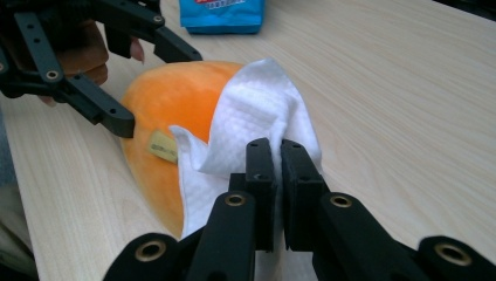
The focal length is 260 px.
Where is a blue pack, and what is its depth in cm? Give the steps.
Location: (222, 14)
Opposite edges: (180, 17), (263, 17)
Span in pixels = 263 − 180 = 83 px
Real span ≈ 11.1 cm
Distance = focal length × real span / span in pixels = 260 × 11.1 / 83 = 34.8 cm
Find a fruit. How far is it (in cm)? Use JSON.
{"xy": [169, 100], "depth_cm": 13.3}
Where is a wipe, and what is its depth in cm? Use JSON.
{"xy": [257, 117], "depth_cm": 12.9}
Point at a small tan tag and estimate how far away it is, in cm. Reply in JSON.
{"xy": [163, 145], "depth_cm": 12.6}
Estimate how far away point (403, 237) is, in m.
0.184
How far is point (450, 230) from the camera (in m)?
0.186
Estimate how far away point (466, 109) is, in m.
0.260
